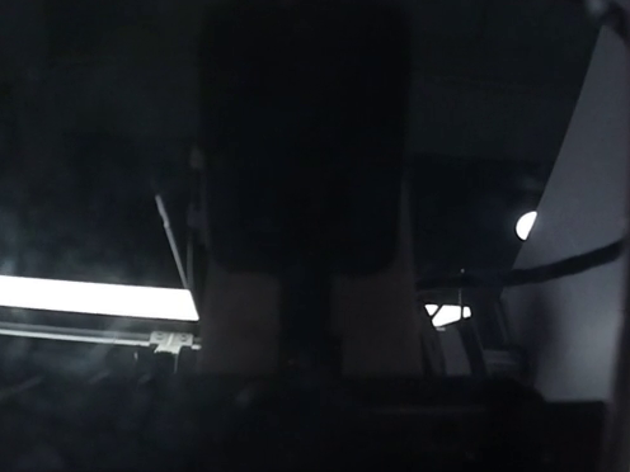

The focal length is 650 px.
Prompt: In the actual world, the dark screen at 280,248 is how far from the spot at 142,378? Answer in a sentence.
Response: The distance of the dark screen at 280,248 from the spot at 142,378 is about 1.4 inches.

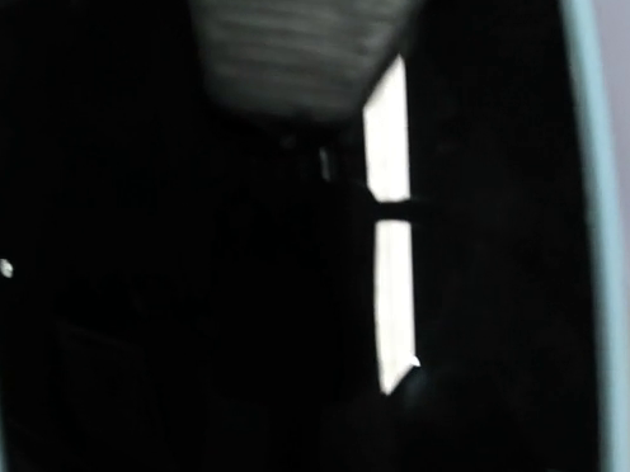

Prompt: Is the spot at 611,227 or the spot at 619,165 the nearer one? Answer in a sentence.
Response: The nearer to the camera, of the spot at 611,227 and the spot at 619,165, is the spot at 611,227.

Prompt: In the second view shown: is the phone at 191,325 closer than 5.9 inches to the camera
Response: Yep.

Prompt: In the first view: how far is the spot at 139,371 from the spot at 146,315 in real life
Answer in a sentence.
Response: The spot at 146,315 and the spot at 139,371 are 0.4 inches apart.

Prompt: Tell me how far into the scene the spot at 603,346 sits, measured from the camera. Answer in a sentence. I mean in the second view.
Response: The estimated depth of the spot at 603,346 from the camera is 2.6 inches.

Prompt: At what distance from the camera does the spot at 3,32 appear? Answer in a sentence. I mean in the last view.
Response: Along the camera's viewing axis, the spot at 3,32 is 2.6 inches out.

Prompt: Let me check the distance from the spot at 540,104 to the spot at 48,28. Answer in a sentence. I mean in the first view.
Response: The Euclidean distance from the spot at 540,104 to the spot at 48,28 measures 4.1 inches.

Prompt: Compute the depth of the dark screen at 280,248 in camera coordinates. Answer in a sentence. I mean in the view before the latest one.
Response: Judging by eye, the dark screen at 280,248 is 4.7 inches from the camera.

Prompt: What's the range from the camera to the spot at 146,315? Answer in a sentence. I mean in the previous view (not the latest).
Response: The distance from the camera to the spot at 146,315 is 4.7 inches.

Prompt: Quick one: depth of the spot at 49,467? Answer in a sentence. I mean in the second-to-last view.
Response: The spot at 49,467 lies at roughly 4.4 inches from the camera.

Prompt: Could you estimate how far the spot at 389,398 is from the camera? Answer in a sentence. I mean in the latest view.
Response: Looking through the camera, the spot at 389,398 is about 2.6 inches away.

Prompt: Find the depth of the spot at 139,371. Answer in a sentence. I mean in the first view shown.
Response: The picture puts the spot at 139,371 at a depth of 4.6 inches.

